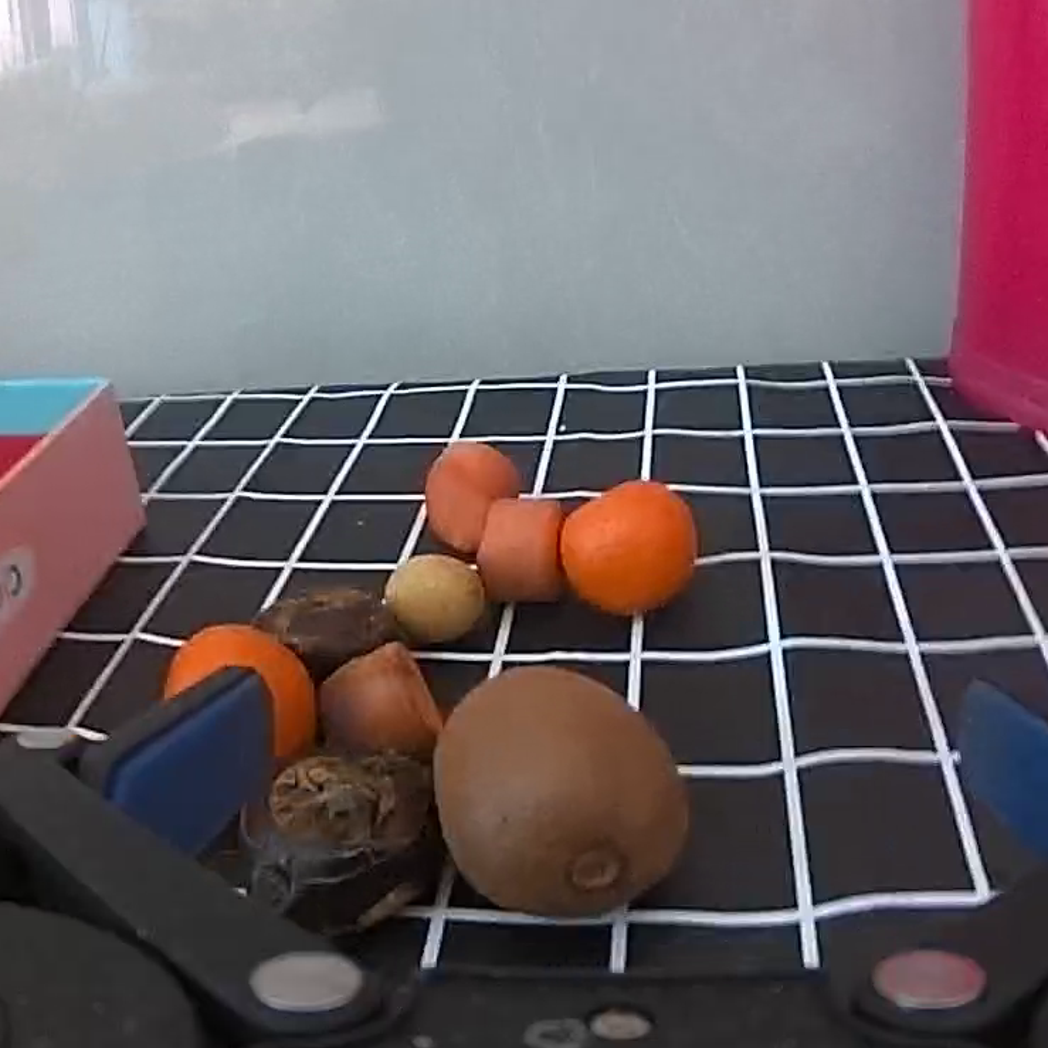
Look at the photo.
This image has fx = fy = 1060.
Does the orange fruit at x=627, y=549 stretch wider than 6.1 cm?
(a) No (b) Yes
a
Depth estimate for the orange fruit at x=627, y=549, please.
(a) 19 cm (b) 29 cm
b
